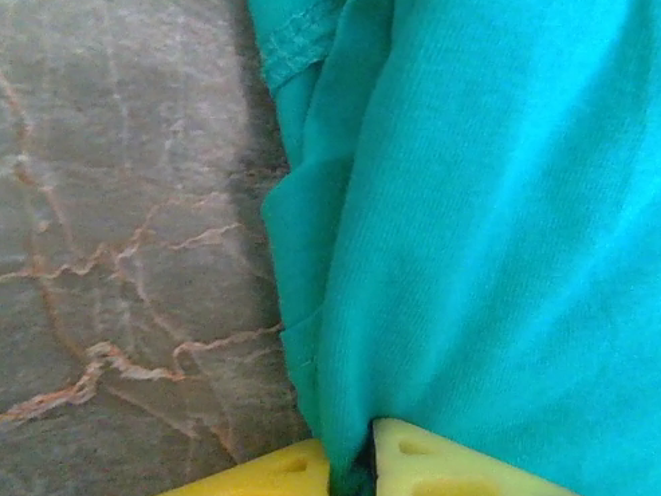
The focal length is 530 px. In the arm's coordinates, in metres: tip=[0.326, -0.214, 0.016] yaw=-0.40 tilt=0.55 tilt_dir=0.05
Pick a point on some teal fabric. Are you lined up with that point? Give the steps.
Teal fabric: pixel (522, 219)
Spot straight below the gripper: (351, 449)
Error right in the picture: about 0.030 m
Error up in the picture: about 0.040 m
Picture right, in the arm's axes = (cos(yaw), sin(yaw)) = (cos(-0.40), sin(-0.40)) = (0.921, -0.389)
Picture up, in the arm's axes = (-sin(yaw), cos(yaw)) = (0.389, 0.921)
Move = error right * picture right + error up * picture up = 0.030 * (0.921, -0.389) + 0.040 * (0.389, 0.921) = (0.043, 0.025) m
Target = tip + move = (0.326, -0.214) + (0.043, 0.025) = (0.369, -0.189) m
Distance to move = sqrt(0.043^2 + 0.025^2) = 0.050 m
Lined up (within 0.02 m)? 0.050 >= 0.02, so no
